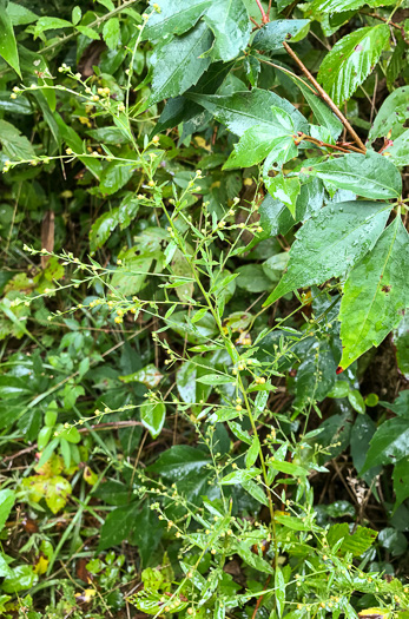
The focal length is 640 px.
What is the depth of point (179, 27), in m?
0.456
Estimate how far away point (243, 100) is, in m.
0.490
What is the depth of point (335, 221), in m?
0.435
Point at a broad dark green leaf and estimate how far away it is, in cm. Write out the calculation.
Pixel: (331, 244)
Opposite edges: (264, 304), (384, 204)
Size in the image = sqrt((384 - 264)**2 + (304 - 204)**2) = 156 px
Physical size ~ 10.5 cm
Distance from the camera = focal length * physical size / size in the image = 640 * 10.5 / 156 = 43.1 cm
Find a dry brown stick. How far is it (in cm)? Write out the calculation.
Pixel: (325, 97)
Opposite edges: (283, 43), (365, 151)
Size in the image = sqrt((365 - 283)**2 + (151 - 43)**2) = 136 px
Physical size ~ 11.0 cm
Distance from the camera = focal length * physical size / size in the image = 640 * 11.0 / 136 = 51.8 cm
